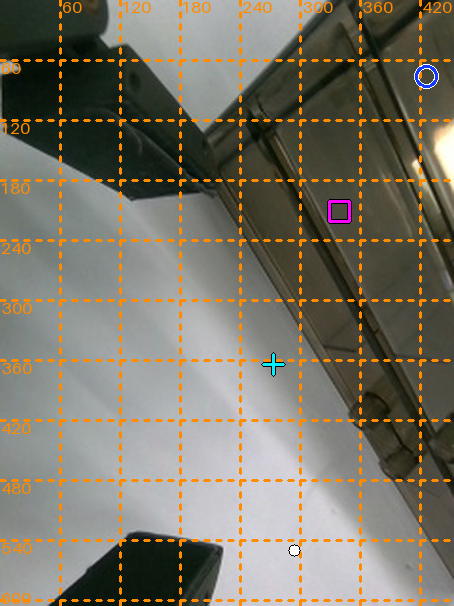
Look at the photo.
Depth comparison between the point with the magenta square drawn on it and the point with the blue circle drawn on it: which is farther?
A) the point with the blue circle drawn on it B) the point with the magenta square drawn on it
B) the point with the magenta square drawn on it
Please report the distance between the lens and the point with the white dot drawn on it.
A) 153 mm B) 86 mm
A) 153 mm
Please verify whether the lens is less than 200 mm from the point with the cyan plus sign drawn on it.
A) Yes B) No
A) Yes
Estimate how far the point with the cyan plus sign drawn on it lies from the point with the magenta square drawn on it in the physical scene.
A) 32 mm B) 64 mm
B) 64 mm
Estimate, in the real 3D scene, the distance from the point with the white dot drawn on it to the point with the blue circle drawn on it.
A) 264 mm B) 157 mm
B) 157 mm
